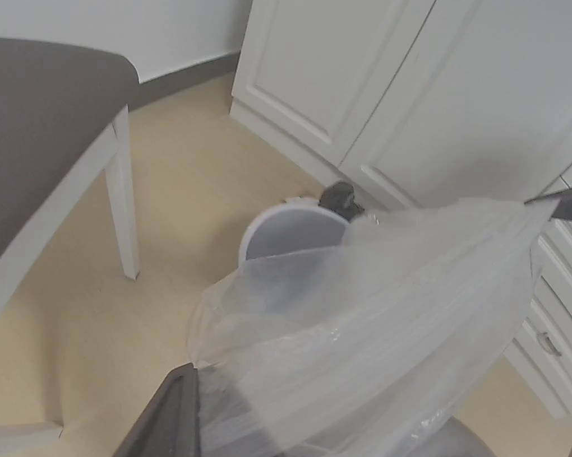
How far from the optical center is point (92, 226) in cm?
54.2

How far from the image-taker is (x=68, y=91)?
0.534 ft

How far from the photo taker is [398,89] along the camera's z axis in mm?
611

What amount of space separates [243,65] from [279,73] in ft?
0.410

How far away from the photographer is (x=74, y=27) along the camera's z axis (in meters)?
0.442

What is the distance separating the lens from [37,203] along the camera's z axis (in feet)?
0.402

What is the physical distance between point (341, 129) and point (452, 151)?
0.899 feet

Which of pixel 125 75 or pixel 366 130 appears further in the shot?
pixel 366 130

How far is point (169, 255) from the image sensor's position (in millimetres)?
583

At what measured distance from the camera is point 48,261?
1.500 ft

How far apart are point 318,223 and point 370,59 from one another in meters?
0.406

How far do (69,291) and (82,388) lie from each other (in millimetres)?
193

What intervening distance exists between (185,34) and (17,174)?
0.879 m

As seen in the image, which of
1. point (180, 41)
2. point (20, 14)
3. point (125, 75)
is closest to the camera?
point (125, 75)

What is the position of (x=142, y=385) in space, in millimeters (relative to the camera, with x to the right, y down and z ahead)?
(-235, 282, 426)

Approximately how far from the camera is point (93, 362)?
40.7 cm

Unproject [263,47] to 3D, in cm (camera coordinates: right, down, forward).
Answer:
(-3.5, -48.5, 70.7)

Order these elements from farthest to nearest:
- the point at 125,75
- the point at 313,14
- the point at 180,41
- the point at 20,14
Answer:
the point at 180,41 > the point at 313,14 > the point at 20,14 > the point at 125,75

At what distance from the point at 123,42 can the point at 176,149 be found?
1.100ft

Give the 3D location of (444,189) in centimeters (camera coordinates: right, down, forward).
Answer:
(38.4, -9.0, 68.3)

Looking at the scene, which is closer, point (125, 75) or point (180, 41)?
point (125, 75)

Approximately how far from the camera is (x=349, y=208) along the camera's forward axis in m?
0.664

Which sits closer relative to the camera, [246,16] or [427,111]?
[427,111]
